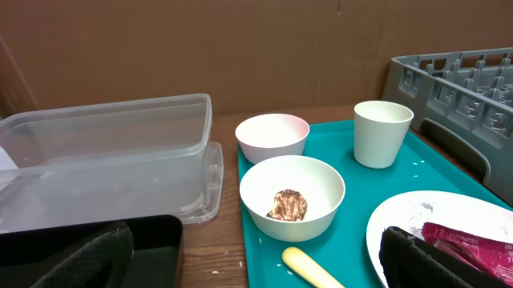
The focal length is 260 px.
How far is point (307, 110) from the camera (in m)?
0.61
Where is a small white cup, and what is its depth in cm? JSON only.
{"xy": [374, 144], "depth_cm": 36.3}
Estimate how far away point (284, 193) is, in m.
0.32
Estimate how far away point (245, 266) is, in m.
0.27
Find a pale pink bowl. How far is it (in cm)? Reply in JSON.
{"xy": [271, 134], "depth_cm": 47.0}
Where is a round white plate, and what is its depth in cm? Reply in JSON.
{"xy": [462, 212], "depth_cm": 28.9}
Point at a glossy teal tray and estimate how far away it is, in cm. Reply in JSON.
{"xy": [337, 249], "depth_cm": 27.5}
